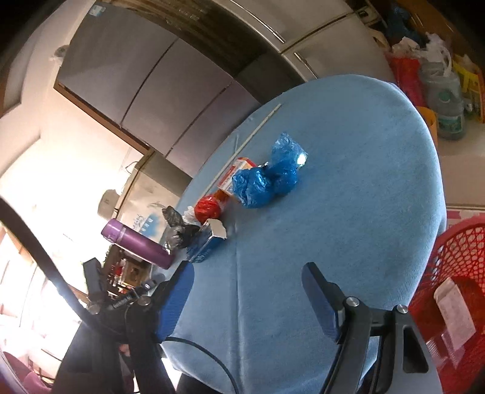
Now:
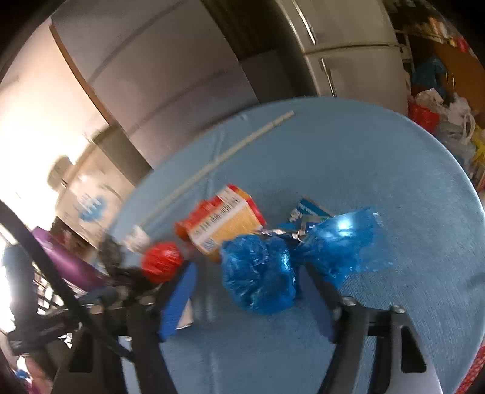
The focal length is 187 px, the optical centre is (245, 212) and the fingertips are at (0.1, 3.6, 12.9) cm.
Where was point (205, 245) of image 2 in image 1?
[228, 190]
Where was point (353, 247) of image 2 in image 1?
[293, 156]
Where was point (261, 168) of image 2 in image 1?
[261, 146]
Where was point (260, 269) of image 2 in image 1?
[246, 177]
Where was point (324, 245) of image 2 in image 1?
[279, 160]
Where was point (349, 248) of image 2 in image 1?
[292, 157]
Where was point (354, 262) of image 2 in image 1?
[294, 165]
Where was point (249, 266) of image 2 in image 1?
[240, 177]
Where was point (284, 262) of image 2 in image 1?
[258, 173]
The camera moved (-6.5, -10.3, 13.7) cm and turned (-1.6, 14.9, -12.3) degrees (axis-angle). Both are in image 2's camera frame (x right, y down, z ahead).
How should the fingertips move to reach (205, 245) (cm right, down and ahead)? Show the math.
Same point in image 1: (228, 190)
Lens distortion: small
Without the rotation = (228, 190) rotated by (1.6, -14.9, 12.3) degrees = (183, 175)
Shift in y = 175 - 245 = -70 px
Pixels from centre = 175 - 212 = -37 px
Depth = (focal length × move down - pixels from centre × move ahead) / shift = (187 × (-10.3) - (-37) × 13.7) / (-70) = (-1926.1 - (-506.9)) / (-70) = -1419.2 / (-70) = 20.3 cm
Right of the camera ≈ -4.5 cm
Down from the camera ≈ 3.7 cm
Offset = (right, down, depth) - fingertips = (-4.5, 3.7, 20.3) - (0.1, 3.6, 12.9) = (-4.6, 0.1, 7.4) cm
Would the fingertips close on that exact spot? no
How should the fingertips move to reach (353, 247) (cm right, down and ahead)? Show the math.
Same point in image 1: (293, 156)
Lens distortion: too large to triangulate
Estimated depth ≈ 11.7 cm
Right of the camera ≈ 7.8 cm
Down from the camera ≈ 2.5 cm
Offset = (right, down, depth) - fingertips = (7.8, 2.5, 11.7) - (0.1, 3.6, 12.9) = (7.7, -1.1, -1.2) cm
Would the fingertips close on that exact spot? no
